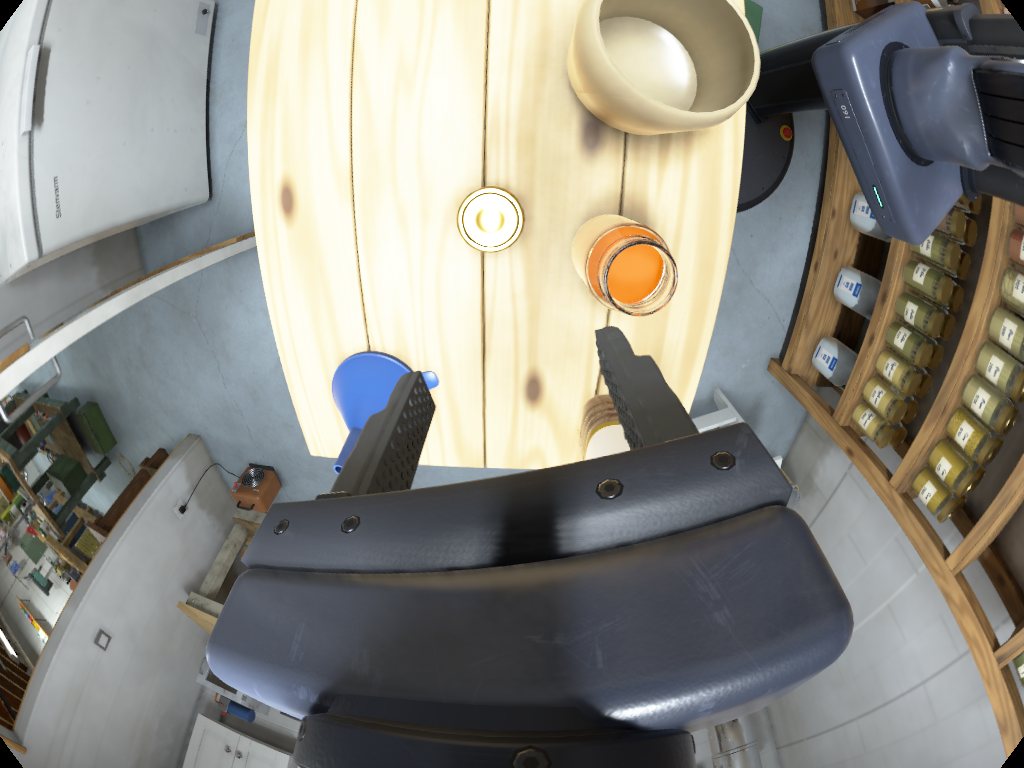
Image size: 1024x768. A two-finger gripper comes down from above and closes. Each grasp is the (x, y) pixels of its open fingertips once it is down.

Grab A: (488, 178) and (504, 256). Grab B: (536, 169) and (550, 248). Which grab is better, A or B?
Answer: A

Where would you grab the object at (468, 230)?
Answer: [[453, 195], [527, 242]]

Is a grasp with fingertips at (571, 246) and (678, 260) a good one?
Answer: Yes

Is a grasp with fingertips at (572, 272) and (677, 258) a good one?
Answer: Yes

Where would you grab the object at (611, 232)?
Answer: [[607, 315], [642, 216]]

